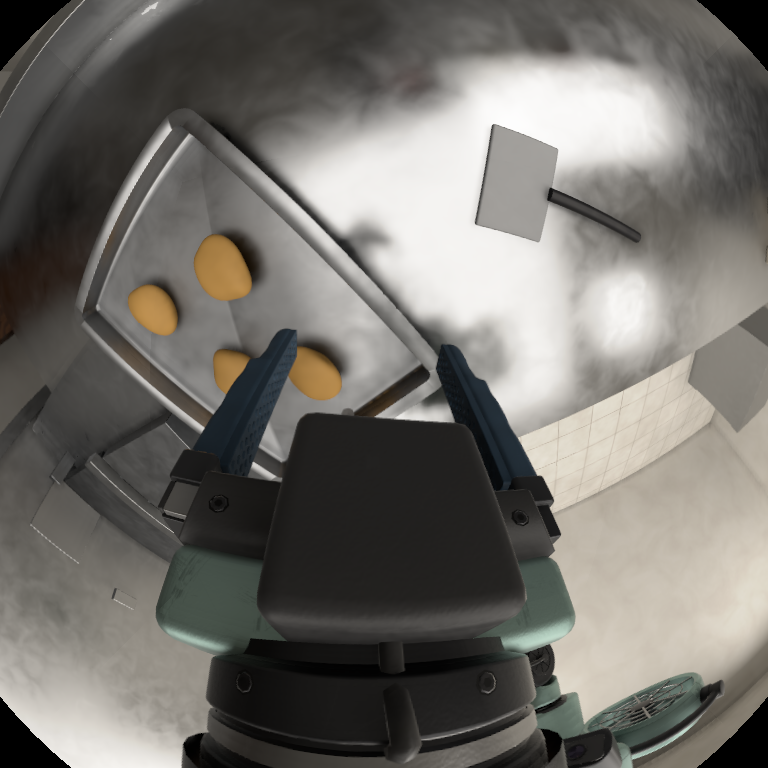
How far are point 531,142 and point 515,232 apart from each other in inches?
4.66

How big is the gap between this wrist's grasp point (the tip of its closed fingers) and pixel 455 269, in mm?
225

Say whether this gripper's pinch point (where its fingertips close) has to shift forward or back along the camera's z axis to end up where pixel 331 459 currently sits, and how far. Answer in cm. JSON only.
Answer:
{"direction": "back", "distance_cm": 12.6}

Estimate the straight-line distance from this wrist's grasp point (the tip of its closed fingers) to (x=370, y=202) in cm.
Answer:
21.4

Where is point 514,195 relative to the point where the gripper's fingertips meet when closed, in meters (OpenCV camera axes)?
(0.159, -0.197, 0.106)

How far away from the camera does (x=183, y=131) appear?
193 millimetres

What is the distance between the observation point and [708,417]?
2082mm

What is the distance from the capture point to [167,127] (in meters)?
0.171

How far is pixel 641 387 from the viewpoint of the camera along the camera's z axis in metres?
1.687

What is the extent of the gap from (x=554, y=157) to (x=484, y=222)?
0.435ft

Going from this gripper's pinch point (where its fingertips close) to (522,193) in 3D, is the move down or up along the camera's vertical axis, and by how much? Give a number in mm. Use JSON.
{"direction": "up", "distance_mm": 201}

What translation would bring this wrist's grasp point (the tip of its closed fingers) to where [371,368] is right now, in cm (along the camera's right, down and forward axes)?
(-0.8, -0.1, 23.7)

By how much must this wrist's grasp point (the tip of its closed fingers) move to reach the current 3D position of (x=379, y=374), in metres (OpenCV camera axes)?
(0.003, 0.007, 0.243)

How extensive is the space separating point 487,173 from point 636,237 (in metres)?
0.242

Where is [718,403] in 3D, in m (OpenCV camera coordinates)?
(2.749, 0.160, 1.325)

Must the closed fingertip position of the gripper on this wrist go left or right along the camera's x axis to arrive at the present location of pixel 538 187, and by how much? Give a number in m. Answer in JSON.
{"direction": "right", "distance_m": 0.191}

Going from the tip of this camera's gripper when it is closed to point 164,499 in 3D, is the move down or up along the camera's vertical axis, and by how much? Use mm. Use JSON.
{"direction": "down", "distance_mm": 49}

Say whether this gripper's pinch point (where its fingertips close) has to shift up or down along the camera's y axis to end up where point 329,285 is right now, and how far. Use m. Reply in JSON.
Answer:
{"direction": "up", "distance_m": 0.096}

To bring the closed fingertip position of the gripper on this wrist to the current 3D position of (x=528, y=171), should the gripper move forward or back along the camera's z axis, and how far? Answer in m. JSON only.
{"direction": "forward", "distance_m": 0.088}

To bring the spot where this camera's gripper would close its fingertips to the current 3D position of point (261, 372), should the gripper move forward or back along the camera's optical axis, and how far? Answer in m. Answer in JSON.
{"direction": "back", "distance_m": 0.051}
